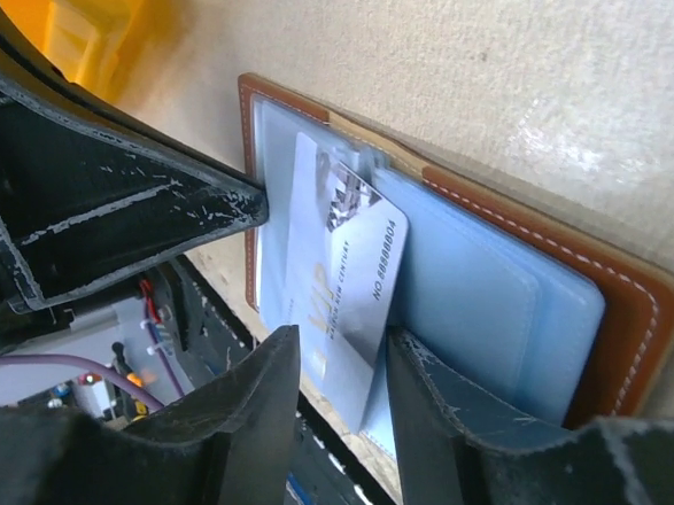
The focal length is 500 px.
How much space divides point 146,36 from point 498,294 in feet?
0.80

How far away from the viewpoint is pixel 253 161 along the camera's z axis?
18.9cm

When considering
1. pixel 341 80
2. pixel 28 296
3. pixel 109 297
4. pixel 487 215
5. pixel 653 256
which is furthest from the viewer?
pixel 109 297

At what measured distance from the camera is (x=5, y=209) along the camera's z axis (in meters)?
0.15

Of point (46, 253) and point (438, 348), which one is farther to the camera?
point (46, 253)

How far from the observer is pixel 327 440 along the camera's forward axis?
23.2 centimetres

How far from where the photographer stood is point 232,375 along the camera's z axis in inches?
3.89

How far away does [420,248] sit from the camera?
0.12 m

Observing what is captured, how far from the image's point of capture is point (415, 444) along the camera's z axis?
82mm

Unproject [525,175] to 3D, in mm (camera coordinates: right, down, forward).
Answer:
(38, -15, 98)

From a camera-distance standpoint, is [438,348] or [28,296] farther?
[28,296]

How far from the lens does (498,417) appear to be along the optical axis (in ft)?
0.26

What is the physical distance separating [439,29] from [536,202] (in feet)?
0.14

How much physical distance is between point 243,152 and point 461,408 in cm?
15.3

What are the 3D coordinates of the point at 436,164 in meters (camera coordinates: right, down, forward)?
(0.024, -0.021, 0.118)

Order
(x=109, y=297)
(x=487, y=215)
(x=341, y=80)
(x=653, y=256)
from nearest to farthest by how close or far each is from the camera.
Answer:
(x=653, y=256)
(x=487, y=215)
(x=341, y=80)
(x=109, y=297)

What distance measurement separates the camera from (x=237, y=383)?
0.306 feet

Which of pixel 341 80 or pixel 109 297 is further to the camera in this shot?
pixel 109 297

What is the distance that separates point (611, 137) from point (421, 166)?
0.148 ft

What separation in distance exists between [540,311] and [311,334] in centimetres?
9.6

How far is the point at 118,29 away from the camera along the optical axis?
210mm

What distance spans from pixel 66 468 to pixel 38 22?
0.32m

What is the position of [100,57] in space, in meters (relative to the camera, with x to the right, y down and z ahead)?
(-0.113, -0.093, 0.240)
